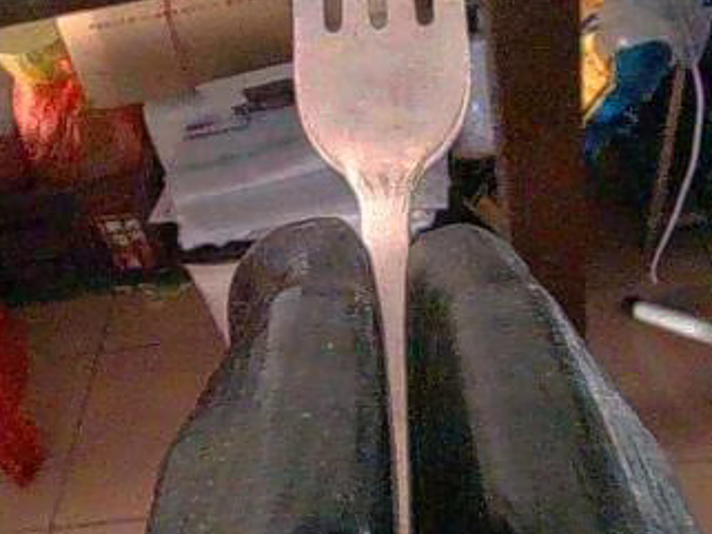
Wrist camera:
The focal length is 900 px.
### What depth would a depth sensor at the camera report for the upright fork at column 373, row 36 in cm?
11.8 centimetres.

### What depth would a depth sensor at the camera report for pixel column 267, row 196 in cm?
102.7 centimetres.

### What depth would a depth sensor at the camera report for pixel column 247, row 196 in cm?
102.7 centimetres.

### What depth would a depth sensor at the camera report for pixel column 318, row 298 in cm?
8.0 centimetres.

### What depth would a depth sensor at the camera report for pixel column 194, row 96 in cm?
114.9 centimetres.

